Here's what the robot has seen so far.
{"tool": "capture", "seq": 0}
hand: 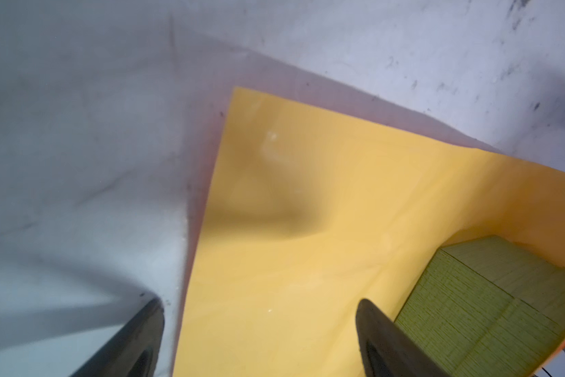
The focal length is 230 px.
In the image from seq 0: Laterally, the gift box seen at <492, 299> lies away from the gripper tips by 16.7 centimeters to the right.
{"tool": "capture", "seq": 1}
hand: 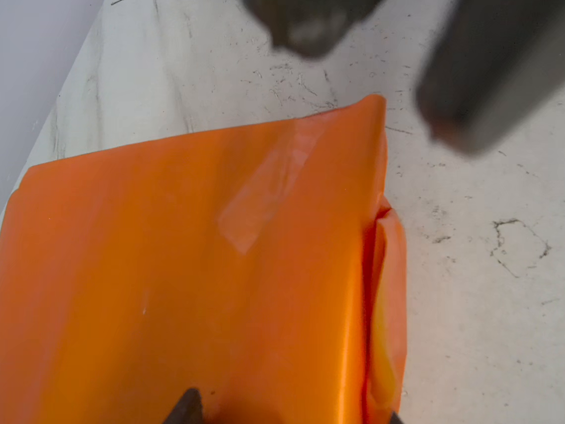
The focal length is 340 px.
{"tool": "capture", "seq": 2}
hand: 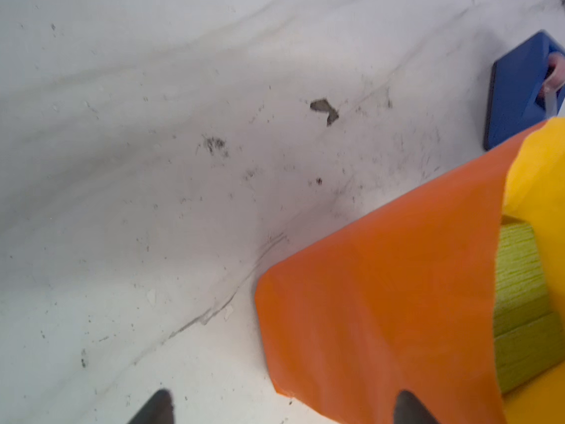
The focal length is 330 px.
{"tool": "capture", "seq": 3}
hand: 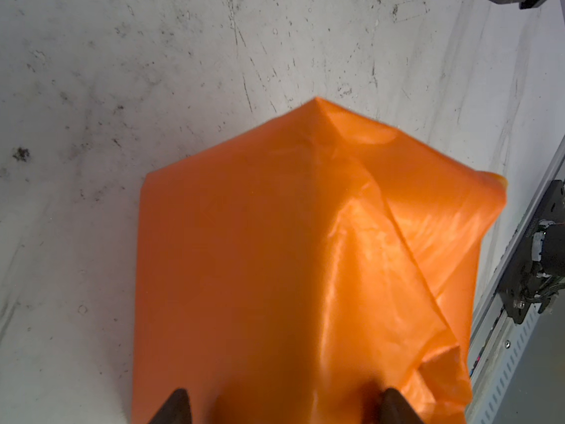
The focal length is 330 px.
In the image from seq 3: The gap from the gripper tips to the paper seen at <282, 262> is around 4.3 centimeters.
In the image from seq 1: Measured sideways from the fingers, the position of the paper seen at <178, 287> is 3.7 centimeters to the left.
